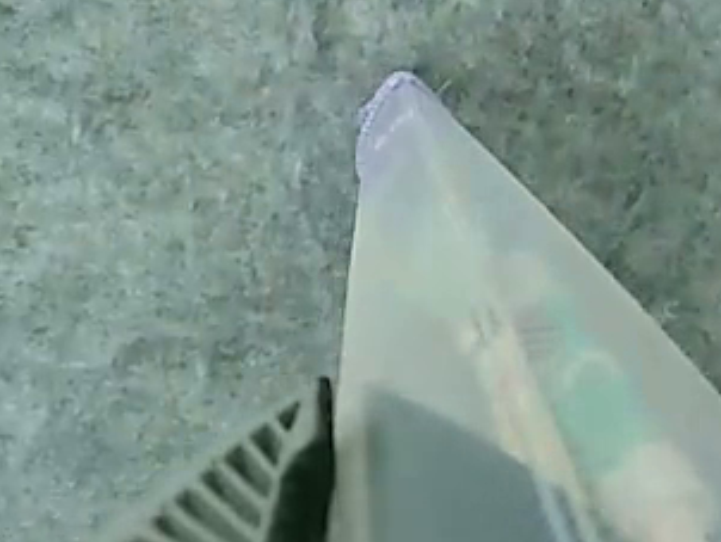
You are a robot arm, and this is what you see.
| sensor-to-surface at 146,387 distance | 25.1 cm. |
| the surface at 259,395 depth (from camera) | 25.5 cm. |
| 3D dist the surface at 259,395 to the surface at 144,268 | 3.9 cm. |
